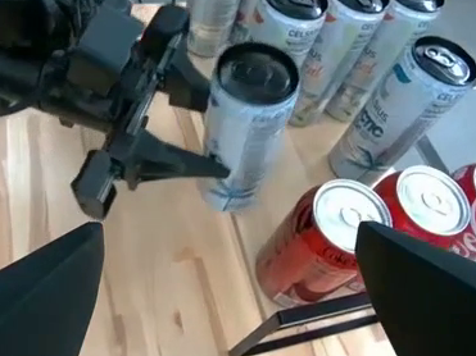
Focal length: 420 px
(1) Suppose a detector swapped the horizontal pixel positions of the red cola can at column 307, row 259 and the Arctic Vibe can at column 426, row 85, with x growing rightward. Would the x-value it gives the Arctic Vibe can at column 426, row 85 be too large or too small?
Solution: too small
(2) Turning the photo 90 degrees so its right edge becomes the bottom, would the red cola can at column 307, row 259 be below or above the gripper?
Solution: below
